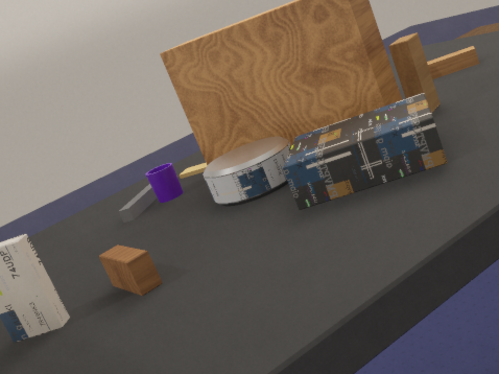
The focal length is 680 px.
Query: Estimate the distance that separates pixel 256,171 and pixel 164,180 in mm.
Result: 159
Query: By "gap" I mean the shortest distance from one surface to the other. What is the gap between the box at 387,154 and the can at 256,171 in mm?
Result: 12
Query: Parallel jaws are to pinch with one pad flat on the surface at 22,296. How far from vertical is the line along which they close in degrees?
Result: 90
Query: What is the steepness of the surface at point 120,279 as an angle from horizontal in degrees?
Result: 90
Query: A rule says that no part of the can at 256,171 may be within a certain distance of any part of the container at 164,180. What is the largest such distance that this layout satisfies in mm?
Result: 79
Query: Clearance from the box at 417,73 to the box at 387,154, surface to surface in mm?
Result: 68
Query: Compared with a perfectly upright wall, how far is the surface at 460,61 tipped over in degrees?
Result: 1
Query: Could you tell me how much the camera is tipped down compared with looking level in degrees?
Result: 14
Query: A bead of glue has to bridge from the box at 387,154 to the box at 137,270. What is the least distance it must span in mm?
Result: 118
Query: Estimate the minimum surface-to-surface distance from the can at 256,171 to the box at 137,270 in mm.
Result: 115
